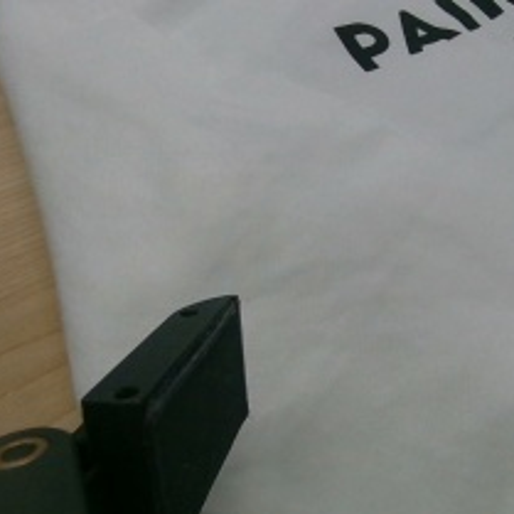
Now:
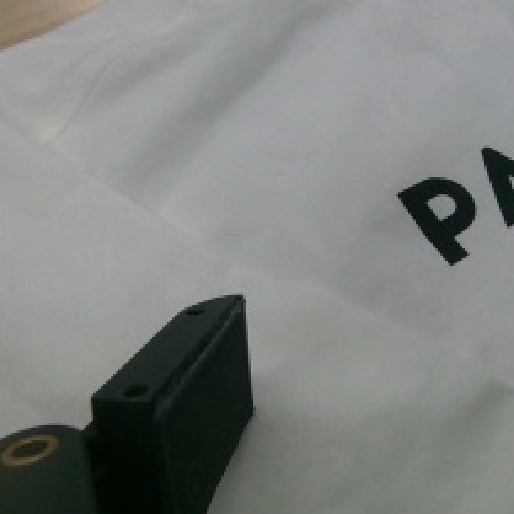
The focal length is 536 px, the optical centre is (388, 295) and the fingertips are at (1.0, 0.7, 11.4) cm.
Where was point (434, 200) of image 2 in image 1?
[359, 35]
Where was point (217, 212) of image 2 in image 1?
[209, 37]
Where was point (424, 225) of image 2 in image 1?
[351, 49]
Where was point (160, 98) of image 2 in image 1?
out of view
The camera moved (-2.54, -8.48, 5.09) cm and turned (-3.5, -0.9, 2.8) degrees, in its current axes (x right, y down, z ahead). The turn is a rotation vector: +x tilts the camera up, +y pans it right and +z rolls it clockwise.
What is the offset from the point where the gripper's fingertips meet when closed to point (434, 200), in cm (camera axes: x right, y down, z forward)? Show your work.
Match in image 1: (359, 35)
Lens distortion: small
Corrected for the turn = (359, 35) rotated by (3.5, 0.9, -2.8) degrees = (353, -5)
Shift in y = -5 - 200 = -205 px
Pixels from centre = -5 - 295 = -300 px
Depth = (focal length · move down - pixels from centre · move ahead) / shift = (536 · (-8.48) - (-300) · 5.09) / (-205) = (-4545.28 - (-1527)) / (-205) = -3018.28 / (-205) = 14.7 cm
Right of the camera = (x - centre x) · depth / focal length = (434 - 388) · 14.7 / 536 = 1.3 cm
Down from the camera = (y - centre y) · depth / focal length = (200 - 295) · 14.7 / 536 = -2.6 cm
Offset = (right, down, depth) - fingertips = (1.3, -2.6, 14.7) - (1.0, 0.7, 11.4) = (0.3, -3.3, 3.3) cm
Between the fingers? no
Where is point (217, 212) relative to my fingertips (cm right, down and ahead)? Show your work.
Match in image 1: (209, 37)
Lens distortion: small
Corrected for the turn = (209, 37) rotated by (3.5, 0.9, -2.8) degrees = (199, 6)
Shift in y = 6 - 212 = -206 px
Pixels from centre = 6 - 295 = -289 px
Depth = (focal length · move down - pixels from centre · move ahead) / shift = (536 · (-8.48) - (-289) · 5.09) / (-206) = (-4545.28 - (-1471.01)) / (-206) = -3074.27 / (-206) = 14.9 cm
Right of the camera = (x - centre x) · depth / focal length = (217 - 388) · 14.9 / 536 = -4.8 cm
Down from the camera = (y - centre y) · depth / focal length = (212 - 295) · 14.9 / 536 = -2.3 cm
Offset = (right, down, depth) - fingertips = (-4.8, -2.3, 14.9) - (1.0, 0.7, 11.4) = (-5.8, -3.0, 3.5) cm
Between the fingers? no
